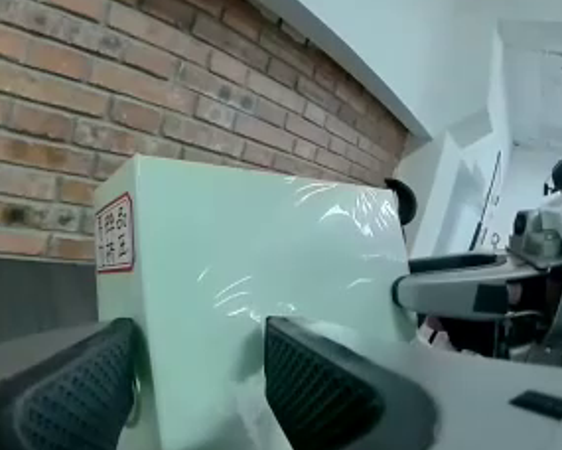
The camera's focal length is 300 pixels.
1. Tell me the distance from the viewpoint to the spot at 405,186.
109.1 cm, roughly.
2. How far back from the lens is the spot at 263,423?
That's 11.1 cm.
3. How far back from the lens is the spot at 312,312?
Looks like 13.3 cm.
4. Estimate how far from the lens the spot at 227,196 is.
10.8 cm.
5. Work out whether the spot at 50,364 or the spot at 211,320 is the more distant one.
The spot at 211,320 sits farther back.
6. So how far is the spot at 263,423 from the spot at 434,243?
About 184.3 cm.
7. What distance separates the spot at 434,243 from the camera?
172.6 cm.
